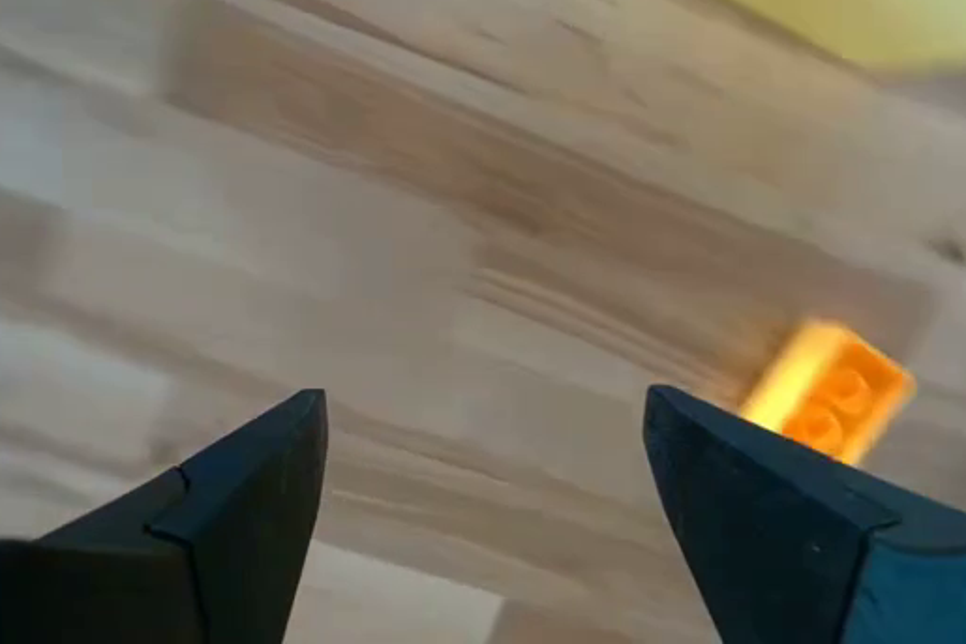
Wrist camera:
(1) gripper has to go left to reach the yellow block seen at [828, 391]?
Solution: nope
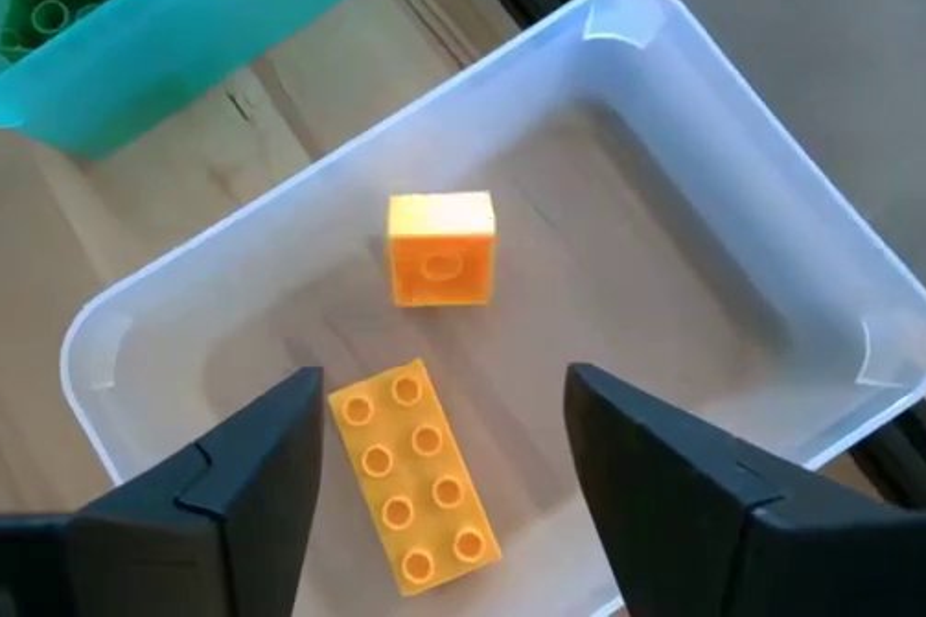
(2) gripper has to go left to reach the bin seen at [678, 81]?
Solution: nope
